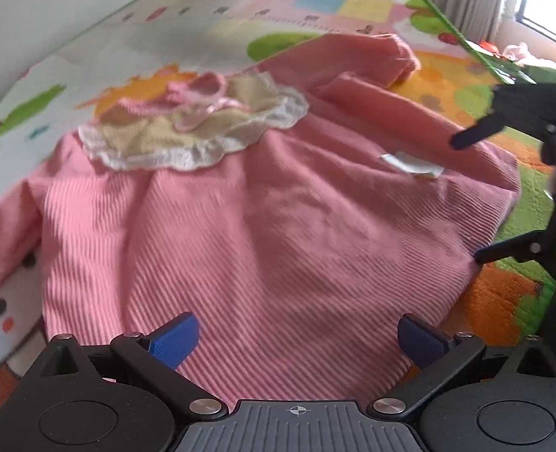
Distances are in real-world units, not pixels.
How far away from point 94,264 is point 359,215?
0.176 metres

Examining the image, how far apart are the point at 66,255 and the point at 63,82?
0.569 m

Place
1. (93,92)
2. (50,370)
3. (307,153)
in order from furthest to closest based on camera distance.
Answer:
(93,92) > (307,153) > (50,370)

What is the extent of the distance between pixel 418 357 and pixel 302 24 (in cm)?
54.2

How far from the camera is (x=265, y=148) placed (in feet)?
0.823

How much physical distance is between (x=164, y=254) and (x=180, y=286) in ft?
0.082

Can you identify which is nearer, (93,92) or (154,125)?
(154,125)

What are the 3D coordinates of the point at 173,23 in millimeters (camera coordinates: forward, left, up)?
(541, 226, 431)

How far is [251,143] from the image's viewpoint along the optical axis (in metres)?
0.258

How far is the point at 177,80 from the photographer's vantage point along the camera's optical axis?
40.3cm

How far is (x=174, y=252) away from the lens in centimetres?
18.6

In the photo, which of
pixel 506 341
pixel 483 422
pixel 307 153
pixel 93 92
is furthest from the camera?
pixel 93 92

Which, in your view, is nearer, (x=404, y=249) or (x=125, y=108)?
(x=404, y=249)

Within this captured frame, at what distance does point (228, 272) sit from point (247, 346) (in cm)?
4.6

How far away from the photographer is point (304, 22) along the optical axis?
475mm

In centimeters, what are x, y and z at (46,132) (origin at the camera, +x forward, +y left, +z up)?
(31.7, 30.5, 12.7)

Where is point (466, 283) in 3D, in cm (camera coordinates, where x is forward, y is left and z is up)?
(17.7, -12.4, -3.6)

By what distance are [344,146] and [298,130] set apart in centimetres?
4.7

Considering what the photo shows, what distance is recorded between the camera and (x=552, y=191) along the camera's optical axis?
154mm

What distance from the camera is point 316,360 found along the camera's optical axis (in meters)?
0.144

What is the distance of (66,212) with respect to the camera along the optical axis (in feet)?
0.567

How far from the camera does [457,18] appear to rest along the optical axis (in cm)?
156.5

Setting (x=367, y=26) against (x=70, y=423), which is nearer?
(x=70, y=423)
